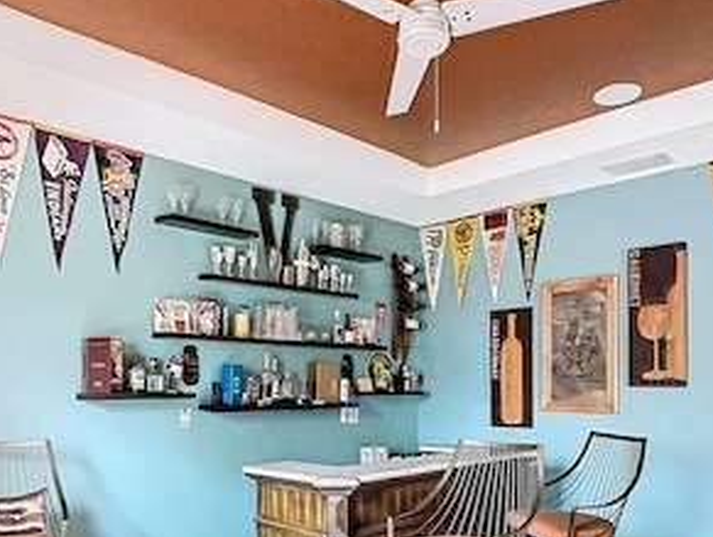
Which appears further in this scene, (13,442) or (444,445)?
(444,445)

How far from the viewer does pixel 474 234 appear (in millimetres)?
5050

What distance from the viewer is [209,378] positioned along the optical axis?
3.93m

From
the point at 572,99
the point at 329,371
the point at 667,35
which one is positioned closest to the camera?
the point at 667,35

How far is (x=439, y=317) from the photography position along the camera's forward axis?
5190mm

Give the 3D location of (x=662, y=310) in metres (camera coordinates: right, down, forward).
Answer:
(1.82, 0.27, 3.96)

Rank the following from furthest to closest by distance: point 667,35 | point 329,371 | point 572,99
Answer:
point 329,371 > point 572,99 > point 667,35

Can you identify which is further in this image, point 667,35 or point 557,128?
point 557,128

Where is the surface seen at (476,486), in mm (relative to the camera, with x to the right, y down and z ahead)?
(480, 871, 2567)

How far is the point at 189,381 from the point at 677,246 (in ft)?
9.55

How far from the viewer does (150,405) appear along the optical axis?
365cm

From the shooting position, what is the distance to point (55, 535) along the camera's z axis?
2.84m

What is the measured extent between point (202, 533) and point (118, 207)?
72.8 inches

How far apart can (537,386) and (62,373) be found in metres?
2.93

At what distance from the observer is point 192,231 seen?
3.95 metres

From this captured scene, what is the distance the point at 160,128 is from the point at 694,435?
3332 mm

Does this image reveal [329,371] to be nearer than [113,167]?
No

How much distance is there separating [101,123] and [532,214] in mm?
2750

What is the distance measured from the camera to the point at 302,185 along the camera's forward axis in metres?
4.34

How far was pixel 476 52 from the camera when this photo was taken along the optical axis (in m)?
3.15

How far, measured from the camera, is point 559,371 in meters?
4.38

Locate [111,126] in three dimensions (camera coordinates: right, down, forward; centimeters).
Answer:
(-117, -65, 345)

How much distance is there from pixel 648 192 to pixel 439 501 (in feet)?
7.73
